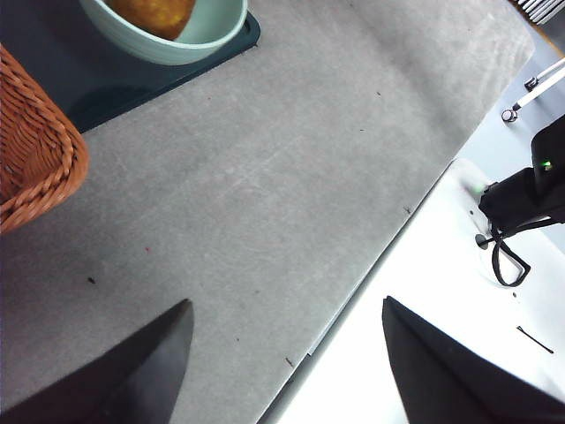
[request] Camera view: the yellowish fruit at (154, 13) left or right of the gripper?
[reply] left
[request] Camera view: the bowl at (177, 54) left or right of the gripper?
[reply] left
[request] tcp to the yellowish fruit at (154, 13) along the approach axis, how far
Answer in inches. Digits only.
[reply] 9.1
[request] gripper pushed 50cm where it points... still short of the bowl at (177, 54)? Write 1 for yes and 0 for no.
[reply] 0
